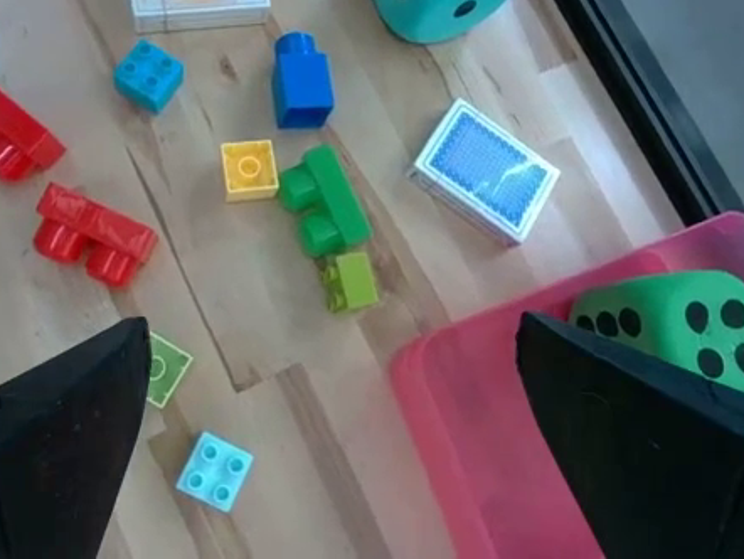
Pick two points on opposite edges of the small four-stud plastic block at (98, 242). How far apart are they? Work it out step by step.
Real span: about 6.2 cm
Edges: (40, 214), (143, 264)
Span in pixels = sqrt((143 - 40)^2 + (264 - 214)^2) = 114 px
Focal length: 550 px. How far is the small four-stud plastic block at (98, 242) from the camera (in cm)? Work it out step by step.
Distance = focal length * real span / span in pixels = 550 * 6.2 / 114 = 29.9 cm
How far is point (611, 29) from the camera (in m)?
0.421
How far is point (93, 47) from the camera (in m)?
0.359
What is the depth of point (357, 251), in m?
0.361
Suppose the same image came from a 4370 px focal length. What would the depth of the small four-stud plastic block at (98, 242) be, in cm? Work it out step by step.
Distance = focal length * real span / span in pixels = 4370 * 6.2 / 114 = 237.7 cm
